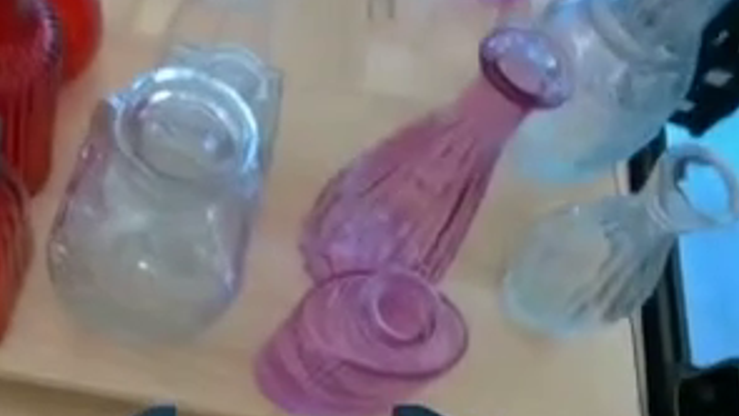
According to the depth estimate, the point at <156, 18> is 49 centimeters from the camera.
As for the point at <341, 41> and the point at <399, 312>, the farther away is the point at <341, 41>.
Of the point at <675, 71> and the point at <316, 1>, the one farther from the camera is the point at <316, 1>.
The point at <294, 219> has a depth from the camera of 40 centimeters.
